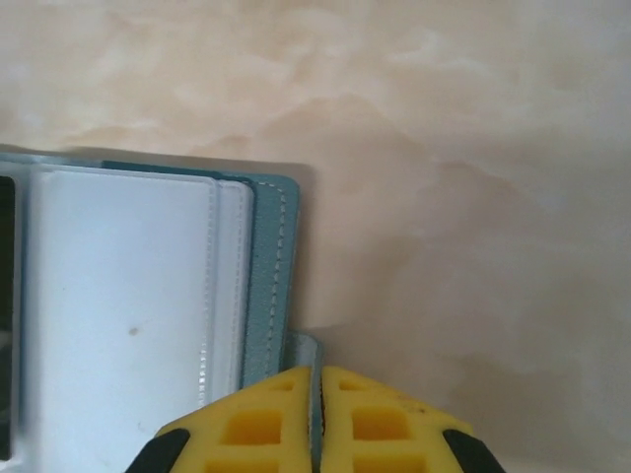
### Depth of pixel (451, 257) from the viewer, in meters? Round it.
0.10

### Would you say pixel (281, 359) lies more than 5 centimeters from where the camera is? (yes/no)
yes

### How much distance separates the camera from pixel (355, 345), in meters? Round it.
0.10

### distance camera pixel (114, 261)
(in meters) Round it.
0.11

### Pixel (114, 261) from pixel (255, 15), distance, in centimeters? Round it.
8

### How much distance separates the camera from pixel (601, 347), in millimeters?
94

